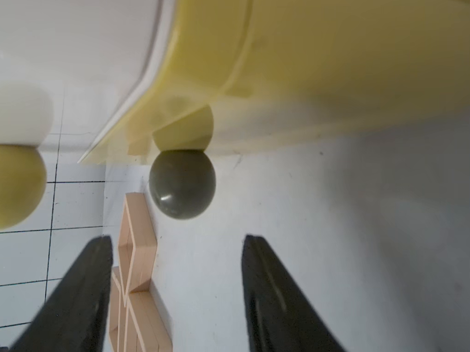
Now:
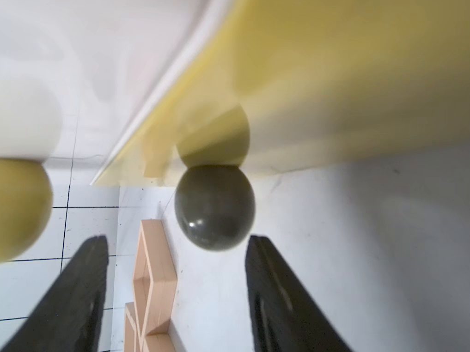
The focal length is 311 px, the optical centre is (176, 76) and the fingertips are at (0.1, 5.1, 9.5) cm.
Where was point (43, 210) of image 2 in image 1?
[39, 186]
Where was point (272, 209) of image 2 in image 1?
[234, 183]
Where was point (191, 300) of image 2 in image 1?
[168, 261]
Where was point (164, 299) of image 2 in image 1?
[145, 261]
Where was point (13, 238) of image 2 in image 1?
[15, 208]
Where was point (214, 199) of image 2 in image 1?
[181, 178]
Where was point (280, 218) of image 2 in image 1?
[240, 190]
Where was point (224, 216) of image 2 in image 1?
[189, 191]
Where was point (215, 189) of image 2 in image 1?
[182, 170]
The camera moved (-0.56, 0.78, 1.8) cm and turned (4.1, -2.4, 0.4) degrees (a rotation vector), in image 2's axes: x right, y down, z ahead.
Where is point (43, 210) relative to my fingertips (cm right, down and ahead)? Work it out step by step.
Match in image 1: (39, 186)
Lens distortion: small
With the camera's turn undone = (39, 186) rotated by (-4.1, 2.4, -0.4) degrees = (52, 210)
Shift in x = 52 - 43 = 9 px, too small to triangulate
Depth by eye: about 8.9 cm
Right of the camera: about -3.8 cm
Down from the camera: about 3.6 cm
Offset = (right, down, depth) - fingertips = (-3.8, 3.6, 8.9) - (0.1, 5.1, 9.5) = (-3.9, -1.5, -0.6) cm
Between the fingers? maybe
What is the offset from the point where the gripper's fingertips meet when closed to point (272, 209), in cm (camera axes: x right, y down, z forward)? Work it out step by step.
Match in image 1: (234, 183)
Lens distortion: small
With the camera's turn undone = (234, 183) rotated by (-4.1, 2.4, -0.4) degrees = (250, 209)
Shift in x = 250 - 272 = -22 px
Pixels from centre = 250 - 176 = 74 px
Depth = (focal length * move right - pixels from centre * move ahead) / shift = (311 * (-0.56) - 74 * 1.8) / (-22) = (-174.16 - 133.2) / (-22) = -307.36 / (-22) = 14.0 cm
Right of the camera: about 4.3 cm
Down from the camera: about 5.6 cm
Offset = (right, down, depth) - fingertips = (4.3, 5.6, 14.0) - (0.1, 5.1, 9.5) = (4.2, 0.5, 4.5) cm
Between the fingers? no
